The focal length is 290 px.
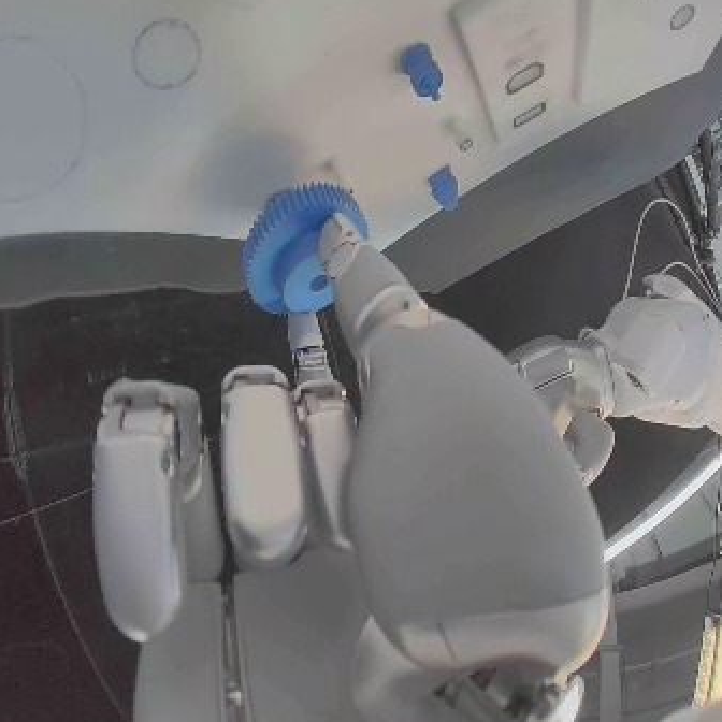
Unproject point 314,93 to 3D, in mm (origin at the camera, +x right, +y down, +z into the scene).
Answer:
(-22, -94, 107)

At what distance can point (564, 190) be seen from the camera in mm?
318

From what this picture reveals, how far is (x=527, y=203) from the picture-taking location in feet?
1.083

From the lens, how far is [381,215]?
0.244 meters

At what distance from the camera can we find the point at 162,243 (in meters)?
0.151

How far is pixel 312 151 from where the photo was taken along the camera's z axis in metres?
0.141

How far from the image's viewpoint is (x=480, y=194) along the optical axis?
0.266m

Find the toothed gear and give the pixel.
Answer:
(289, 250)

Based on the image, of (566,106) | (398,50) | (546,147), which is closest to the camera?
(398,50)

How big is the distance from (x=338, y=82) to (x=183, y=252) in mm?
133

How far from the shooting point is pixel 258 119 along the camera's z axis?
108mm

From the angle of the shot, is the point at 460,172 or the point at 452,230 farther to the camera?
the point at 452,230

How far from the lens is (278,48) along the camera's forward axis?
0.081 m

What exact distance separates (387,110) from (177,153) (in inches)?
4.12

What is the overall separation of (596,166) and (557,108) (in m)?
0.209

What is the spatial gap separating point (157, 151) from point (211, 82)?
36 millimetres

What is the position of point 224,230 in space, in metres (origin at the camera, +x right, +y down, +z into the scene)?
(-0.090, -0.068, 0.172)
